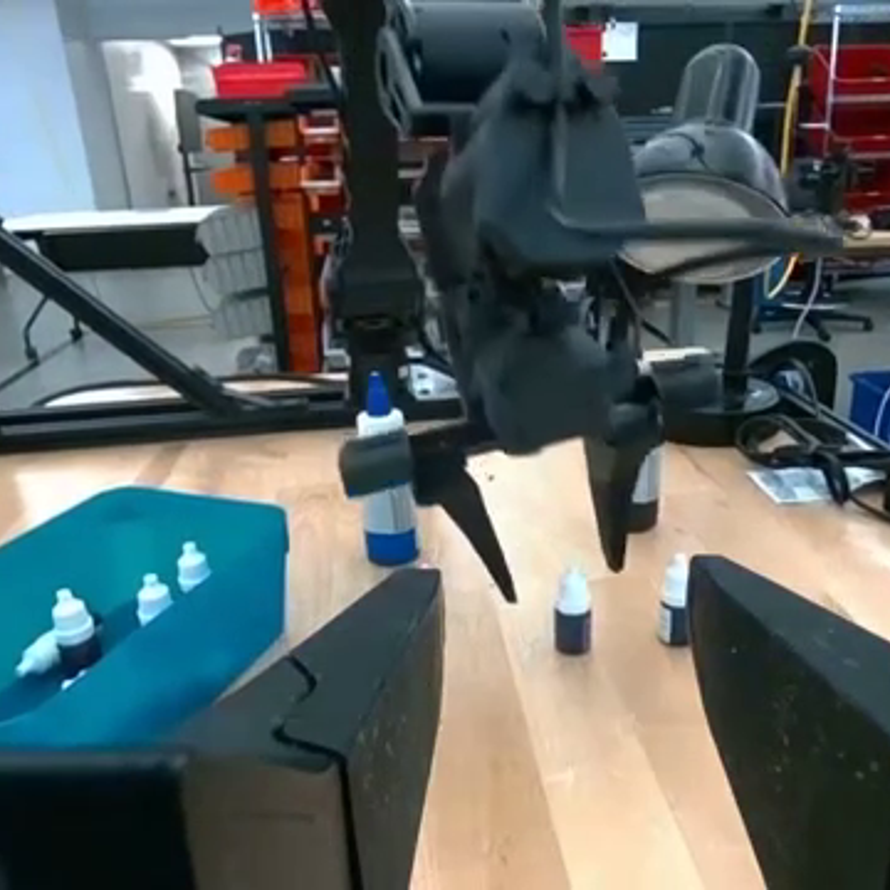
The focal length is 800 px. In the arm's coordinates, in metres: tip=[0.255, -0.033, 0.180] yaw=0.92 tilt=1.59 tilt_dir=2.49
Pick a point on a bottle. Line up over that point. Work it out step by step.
Bottle: pixel (379, 520)
Spot straight below the gripper: below the picture
Gap right in the picture ≈ -0.087 m
Gap up in the picture ≈ 0.356 m
Picture right, in the arm's axes = (cos(yaw), sin(yaw)) = (cos(0.92), sin(0.92)) = (0.606, 0.796)
Picture up, in the arm's axes = (-sin(yaw), cos(yaw)) = (-0.796, 0.606)
Move = gap right × picture right + gap up × picture up = -0.087 × (0.606, 0.796) + 0.356 × (-0.796, 0.606) = (-0.336, 0.146) m
Target = tip + move = (0.255, -0.033) + (-0.336, 0.146) = (-0.081, 0.113) m
Distance to move = √((-0.336)² + 0.146²) = 0.366 m
Lined up already (within 0.02 m)? 0.366 ≥ 0.02, so no
